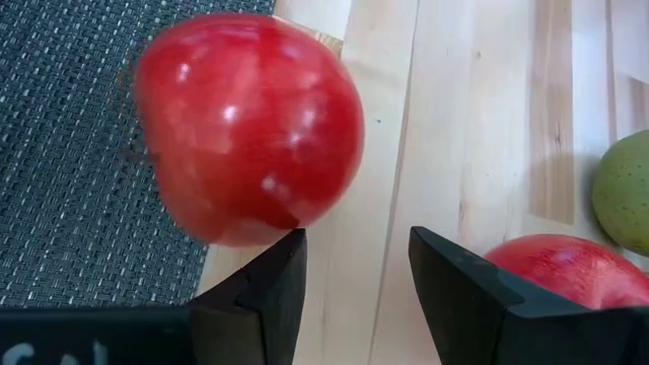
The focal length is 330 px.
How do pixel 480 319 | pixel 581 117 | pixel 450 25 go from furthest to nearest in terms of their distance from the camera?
pixel 581 117, pixel 450 25, pixel 480 319

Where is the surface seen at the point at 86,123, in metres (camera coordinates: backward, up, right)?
(-0.143, 0.028, -0.106)

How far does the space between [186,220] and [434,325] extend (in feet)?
0.257

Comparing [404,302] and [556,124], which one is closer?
[404,302]

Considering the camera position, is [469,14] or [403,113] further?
[469,14]

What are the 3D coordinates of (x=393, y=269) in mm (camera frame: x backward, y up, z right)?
(-172, -44, 35)

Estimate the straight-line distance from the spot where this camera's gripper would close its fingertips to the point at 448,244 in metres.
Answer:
0.030

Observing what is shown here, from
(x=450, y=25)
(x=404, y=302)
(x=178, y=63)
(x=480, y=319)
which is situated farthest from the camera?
(x=450, y=25)

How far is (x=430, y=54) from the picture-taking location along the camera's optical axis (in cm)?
20.9

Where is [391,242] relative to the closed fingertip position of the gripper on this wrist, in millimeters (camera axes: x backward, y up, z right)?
(-65, -11, 24)

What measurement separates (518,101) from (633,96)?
12.3 cm

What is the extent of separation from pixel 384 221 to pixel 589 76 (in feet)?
0.708

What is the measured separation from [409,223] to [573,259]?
0.244 feet

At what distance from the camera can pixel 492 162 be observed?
0.206 m

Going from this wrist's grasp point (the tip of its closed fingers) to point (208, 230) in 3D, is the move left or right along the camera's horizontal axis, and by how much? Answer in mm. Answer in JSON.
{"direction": "left", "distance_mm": 47}

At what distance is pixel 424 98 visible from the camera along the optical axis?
0.201 m

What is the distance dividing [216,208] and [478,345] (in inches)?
2.89

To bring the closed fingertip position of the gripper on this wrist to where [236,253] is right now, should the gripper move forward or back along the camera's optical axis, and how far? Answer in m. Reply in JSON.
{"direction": "forward", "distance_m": 0.041}

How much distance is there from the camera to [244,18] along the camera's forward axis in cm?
10.2

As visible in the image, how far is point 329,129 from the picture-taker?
10.0 centimetres

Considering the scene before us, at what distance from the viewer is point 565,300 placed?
2.40 inches

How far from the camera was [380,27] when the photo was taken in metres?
0.202

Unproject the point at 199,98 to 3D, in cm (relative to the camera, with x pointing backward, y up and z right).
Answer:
(-8.7, 2.3, -3.4)

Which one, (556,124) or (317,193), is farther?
(556,124)

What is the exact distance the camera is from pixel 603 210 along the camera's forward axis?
20.5 cm

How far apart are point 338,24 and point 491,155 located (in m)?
0.124

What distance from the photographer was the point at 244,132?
0.088m
